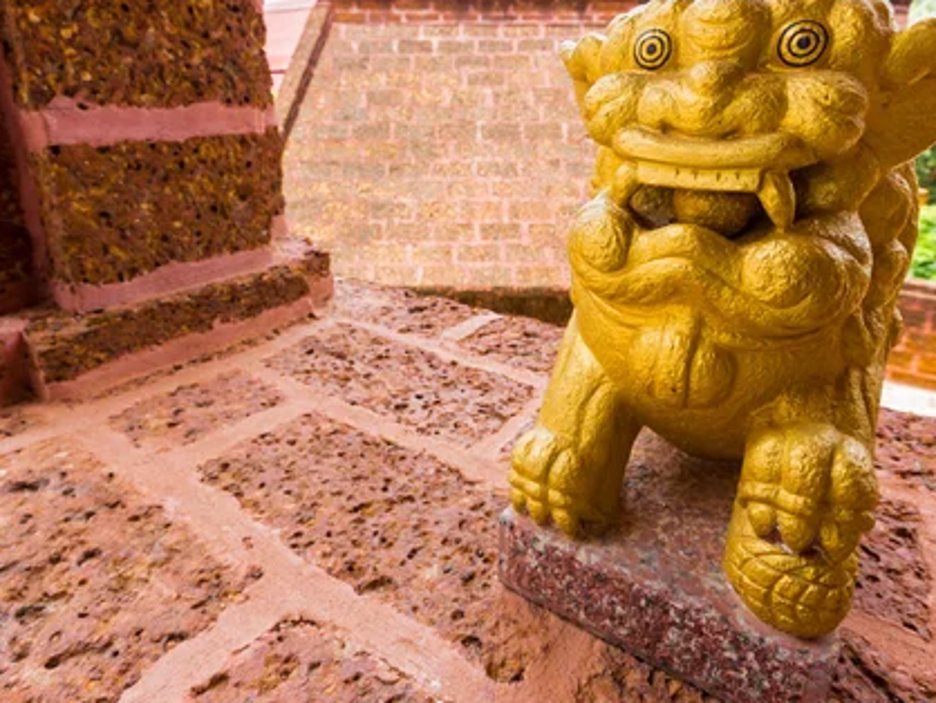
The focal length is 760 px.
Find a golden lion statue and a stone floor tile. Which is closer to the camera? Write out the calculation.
Golden lion statue: pixel (749, 267), depth ≈ 39.8 cm
Stone floor tile: pixel (386, 529), depth ≈ 59.1 cm
Comparison: 39.8 < 59.1
Answer: golden lion statue
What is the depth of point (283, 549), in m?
0.574
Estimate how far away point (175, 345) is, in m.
0.835
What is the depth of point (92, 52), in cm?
72.7
